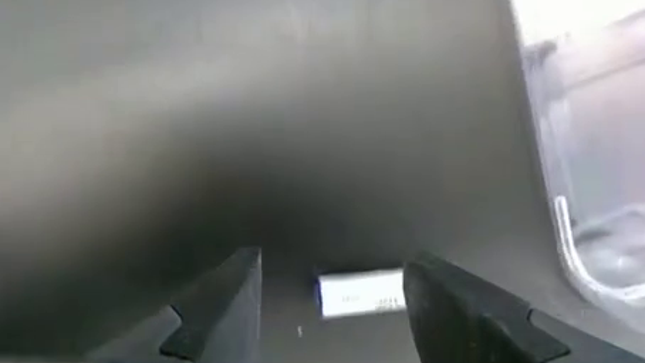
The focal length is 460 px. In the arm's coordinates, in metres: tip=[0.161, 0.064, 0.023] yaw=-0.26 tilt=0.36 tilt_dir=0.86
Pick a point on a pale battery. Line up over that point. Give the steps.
Pale battery: pixel (362, 293)
Where the gripper would land: (307, 251)
Error right in the picture ~ 0.017 m
Error up in the picture ~ -0.014 m
Picture right, in the arm's axes = (cos(yaw), sin(yaw)) = (cos(-0.26), sin(-0.26)) = (0.966, -0.257)
Picture up, in the arm's axes = (-sin(yaw), cos(yaw)) = (0.257, 0.966)
Move = error right * picture right + error up * picture up = 0.017 * (0.966, -0.257) + (-0.014) * (0.257, 0.966) = (0.013, -0.018) m
Goal = tip + move = (0.161, 0.064) + (0.013, -0.018) = (0.174, 0.046) m
Distance to move = sqrt(0.013**2 + (-0.018)**2) = 0.022 m
Lined up already (within 0.02 m)? 0.022 >= 0.02, so no
